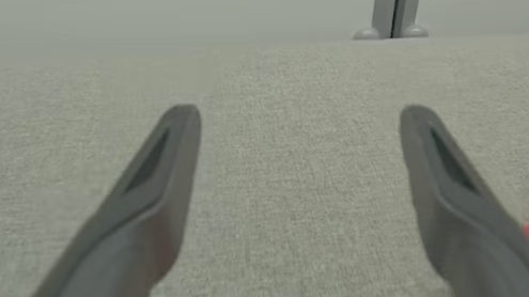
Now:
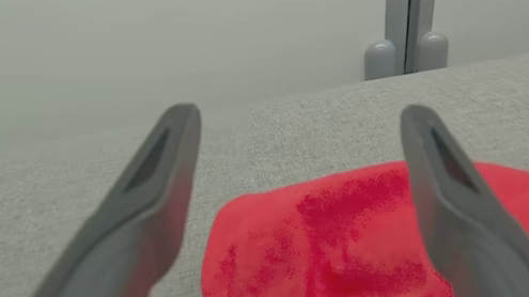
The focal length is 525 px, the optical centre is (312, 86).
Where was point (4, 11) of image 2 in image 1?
out of view
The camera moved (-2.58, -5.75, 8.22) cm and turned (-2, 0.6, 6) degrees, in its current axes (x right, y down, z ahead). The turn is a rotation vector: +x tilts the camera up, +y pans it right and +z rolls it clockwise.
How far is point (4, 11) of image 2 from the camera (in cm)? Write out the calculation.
In image 1: out of view, so can't triangulate
Estimated depth ≈ 54.9 cm
